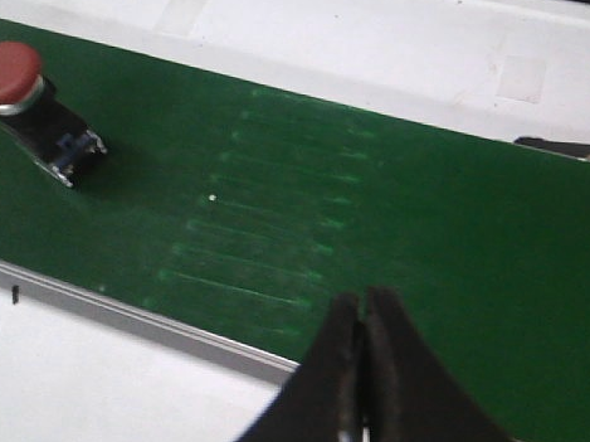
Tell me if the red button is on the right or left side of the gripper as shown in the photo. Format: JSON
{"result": "left"}
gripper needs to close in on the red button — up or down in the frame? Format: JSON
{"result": "up"}
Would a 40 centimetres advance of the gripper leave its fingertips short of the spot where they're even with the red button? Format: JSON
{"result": false}
